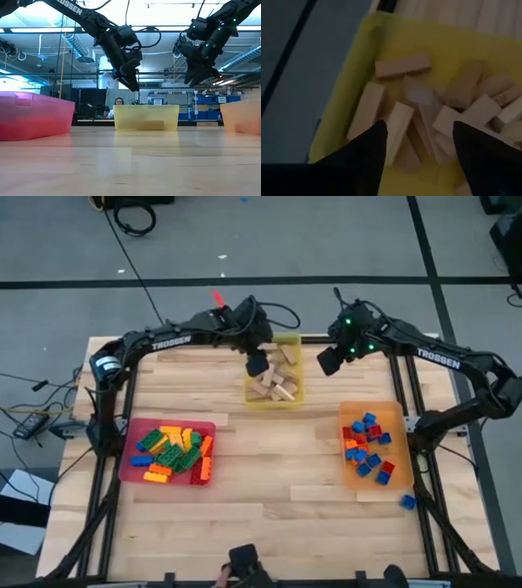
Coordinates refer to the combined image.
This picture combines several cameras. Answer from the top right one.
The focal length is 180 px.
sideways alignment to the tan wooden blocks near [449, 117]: 31 mm to the right
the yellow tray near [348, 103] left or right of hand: Left
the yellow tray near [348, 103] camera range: 218 mm
